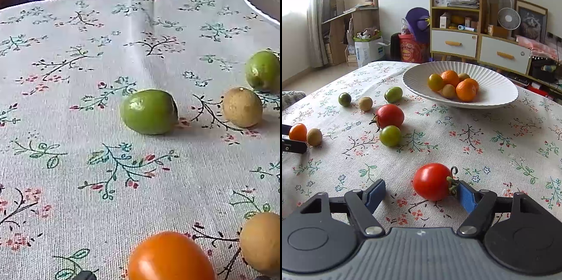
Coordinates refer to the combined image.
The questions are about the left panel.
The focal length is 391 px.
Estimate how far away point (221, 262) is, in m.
0.172
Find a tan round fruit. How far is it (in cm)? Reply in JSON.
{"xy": [270, 243], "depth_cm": 15.6}
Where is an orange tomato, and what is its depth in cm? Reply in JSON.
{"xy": [171, 275], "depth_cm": 14.0}
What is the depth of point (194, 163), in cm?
21.7
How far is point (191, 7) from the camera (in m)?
0.399
